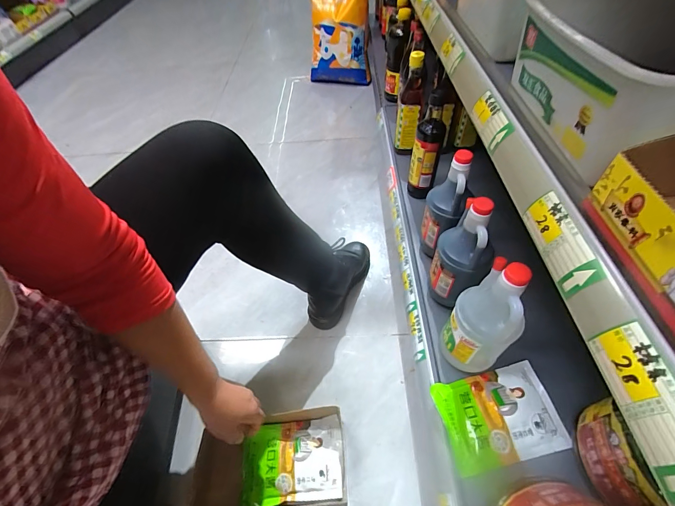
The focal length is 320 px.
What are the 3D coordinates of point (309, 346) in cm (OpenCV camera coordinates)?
(-6.2, 21.1, 73.0)

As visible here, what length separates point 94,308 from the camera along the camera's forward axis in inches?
13.39

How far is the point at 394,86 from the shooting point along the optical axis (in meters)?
1.00

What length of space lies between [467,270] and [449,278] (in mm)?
37

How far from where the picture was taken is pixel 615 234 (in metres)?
0.23

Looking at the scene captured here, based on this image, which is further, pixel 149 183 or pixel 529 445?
pixel 149 183

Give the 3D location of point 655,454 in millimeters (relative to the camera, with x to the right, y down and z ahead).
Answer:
(185, 117, 189)

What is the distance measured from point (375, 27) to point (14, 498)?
5.765ft

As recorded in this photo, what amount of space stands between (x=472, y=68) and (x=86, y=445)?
2.216ft

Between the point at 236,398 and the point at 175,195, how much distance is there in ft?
1.11

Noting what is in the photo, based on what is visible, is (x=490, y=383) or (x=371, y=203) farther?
(x=371, y=203)

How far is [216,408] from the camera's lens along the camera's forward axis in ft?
1.41

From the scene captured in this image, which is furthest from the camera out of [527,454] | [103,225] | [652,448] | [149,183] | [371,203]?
[371,203]

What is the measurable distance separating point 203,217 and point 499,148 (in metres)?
0.47

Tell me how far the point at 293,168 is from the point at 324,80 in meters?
0.62

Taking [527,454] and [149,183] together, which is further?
[149,183]

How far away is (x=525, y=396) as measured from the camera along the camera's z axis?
48.1cm

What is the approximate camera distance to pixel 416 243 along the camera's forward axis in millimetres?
687

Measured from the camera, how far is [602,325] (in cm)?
23.0

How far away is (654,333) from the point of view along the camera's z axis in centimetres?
20.3

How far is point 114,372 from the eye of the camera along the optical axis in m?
0.39

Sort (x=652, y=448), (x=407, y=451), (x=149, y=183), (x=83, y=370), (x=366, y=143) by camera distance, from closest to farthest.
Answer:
1. (x=652, y=448)
2. (x=83, y=370)
3. (x=149, y=183)
4. (x=407, y=451)
5. (x=366, y=143)

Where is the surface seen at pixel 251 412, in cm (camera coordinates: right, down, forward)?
(-12.3, 22.8, 46.5)
